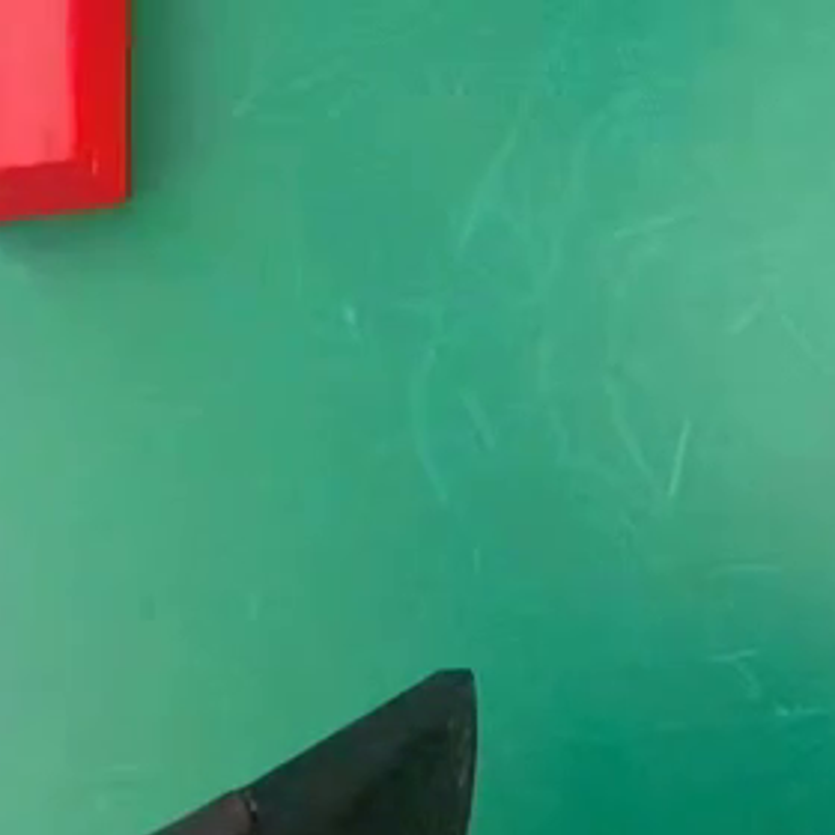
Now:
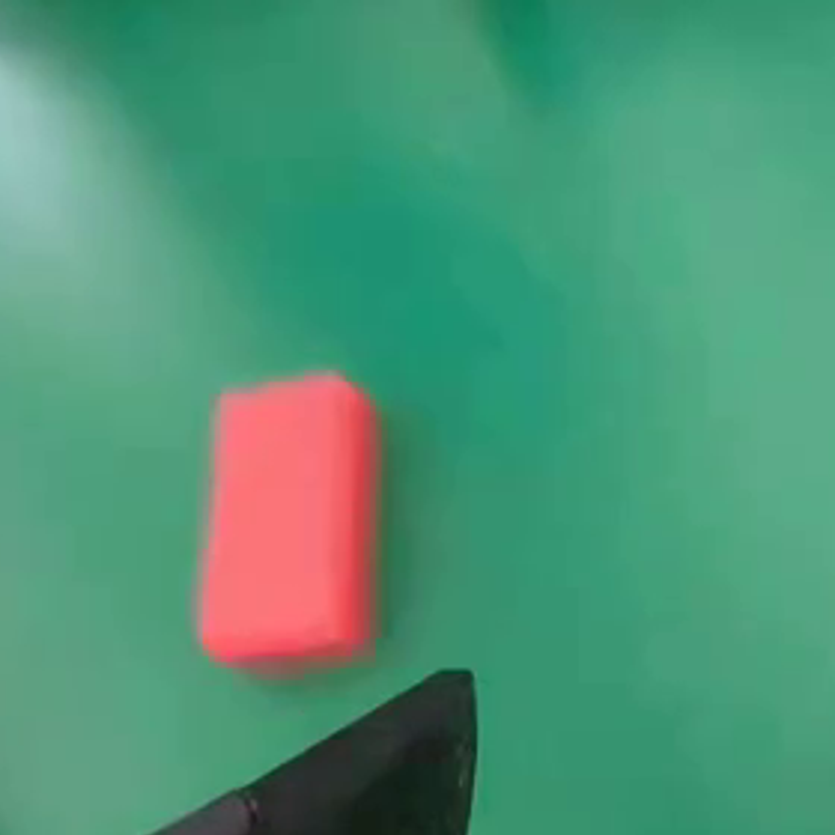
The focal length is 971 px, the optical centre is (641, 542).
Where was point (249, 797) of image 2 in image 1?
on the gripper
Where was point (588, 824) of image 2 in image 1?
[391, 396]
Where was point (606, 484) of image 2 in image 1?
[417, 1]
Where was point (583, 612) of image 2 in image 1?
[386, 155]
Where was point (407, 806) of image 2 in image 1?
on the gripper
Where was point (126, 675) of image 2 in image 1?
out of view
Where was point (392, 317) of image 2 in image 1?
out of view
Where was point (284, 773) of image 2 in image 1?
on the gripper
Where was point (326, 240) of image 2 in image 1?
out of view
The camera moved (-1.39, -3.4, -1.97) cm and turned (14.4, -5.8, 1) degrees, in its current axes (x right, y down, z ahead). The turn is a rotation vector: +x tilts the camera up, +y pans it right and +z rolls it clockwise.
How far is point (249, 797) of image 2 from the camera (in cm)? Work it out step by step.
Same point in image 1: it moves with the camera, so can't triangulate
Estimated depth ≈ 7.3 cm
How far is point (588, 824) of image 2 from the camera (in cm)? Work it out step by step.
Same point in image 1: (391, 396)
Lens distortion: small
Corrected for the turn = (391, 396) rotated by (-14.4, 5.8, -1) degrees = (495, 646)
Shift in y = 646 - 824 = -178 px
Pixels from centre = 646 - 542 = 104 px
Depth = (focal length * move down - pixels from centre * move ahead) / shift = (971 * (-3.4) - 104 * (-1.97)) / (-178) = (-3301.4 - (-204.88)) / (-178) = -3096.52 / (-178) = 17.4 cm
